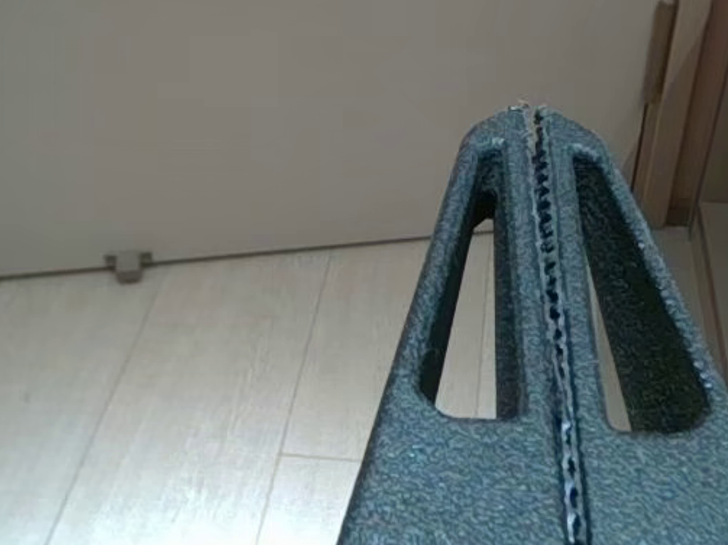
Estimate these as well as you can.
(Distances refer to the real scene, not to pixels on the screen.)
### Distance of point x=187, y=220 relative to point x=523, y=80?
~15.4 inches

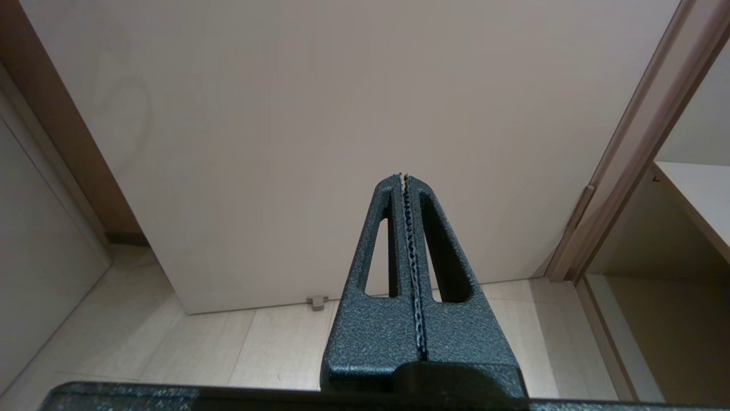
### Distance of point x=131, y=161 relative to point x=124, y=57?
~6.3 inches

